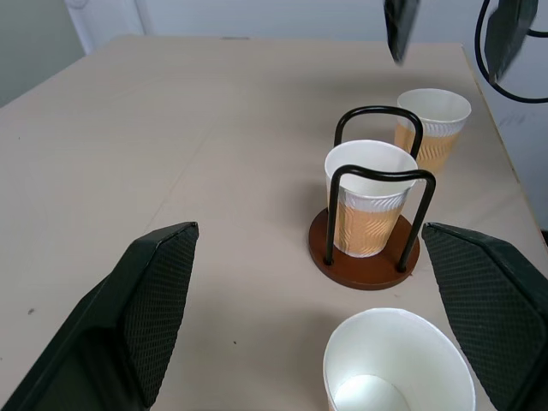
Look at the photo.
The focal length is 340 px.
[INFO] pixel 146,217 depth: 37 cm
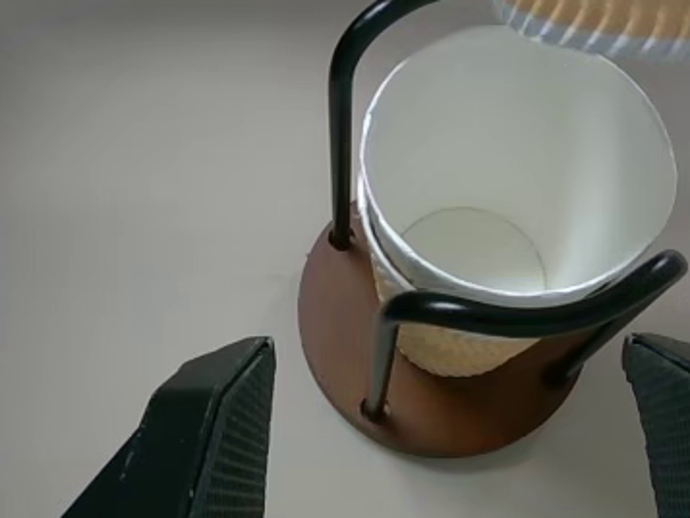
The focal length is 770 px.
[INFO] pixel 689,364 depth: 9 cm
